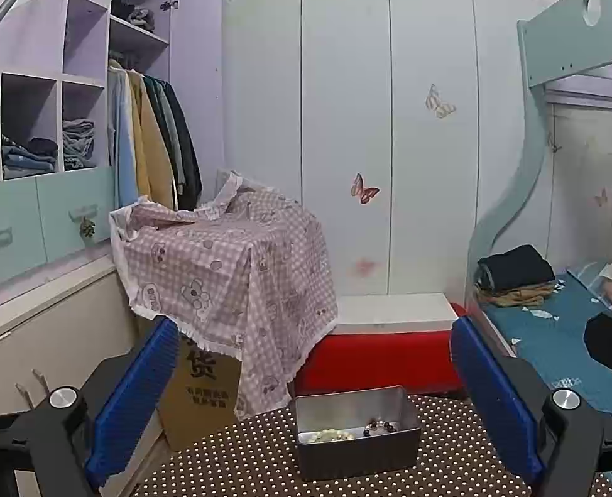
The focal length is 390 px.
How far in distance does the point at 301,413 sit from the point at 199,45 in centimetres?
162.4

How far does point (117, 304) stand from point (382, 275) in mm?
1178

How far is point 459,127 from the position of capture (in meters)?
1.581

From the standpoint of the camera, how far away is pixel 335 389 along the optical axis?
157.1 cm

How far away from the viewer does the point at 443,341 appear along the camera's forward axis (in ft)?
4.801

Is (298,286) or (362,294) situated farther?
(362,294)

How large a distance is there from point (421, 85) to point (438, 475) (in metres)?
1.567

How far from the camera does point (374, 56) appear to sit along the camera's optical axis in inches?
61.00

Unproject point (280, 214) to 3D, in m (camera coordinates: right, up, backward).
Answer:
(-0.096, 0.127, -1.462)

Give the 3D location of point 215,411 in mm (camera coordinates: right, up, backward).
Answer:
(-304, -553, -1211)

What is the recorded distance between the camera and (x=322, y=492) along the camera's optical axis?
1.286 ft

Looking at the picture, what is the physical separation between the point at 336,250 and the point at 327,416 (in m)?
1.328

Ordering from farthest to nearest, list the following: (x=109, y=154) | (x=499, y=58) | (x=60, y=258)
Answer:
(x=499, y=58), (x=109, y=154), (x=60, y=258)

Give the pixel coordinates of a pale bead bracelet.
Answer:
(325,435)

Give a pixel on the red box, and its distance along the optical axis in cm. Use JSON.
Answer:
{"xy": [379, 354], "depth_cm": 150.4}

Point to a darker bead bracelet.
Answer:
(382, 424)

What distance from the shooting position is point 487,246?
5.496ft

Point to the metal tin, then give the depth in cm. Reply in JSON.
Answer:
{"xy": [357, 448], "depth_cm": 39.9}

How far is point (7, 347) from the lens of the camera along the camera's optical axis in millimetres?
646

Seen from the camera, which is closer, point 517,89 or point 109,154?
point 109,154

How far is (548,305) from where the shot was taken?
140.7cm
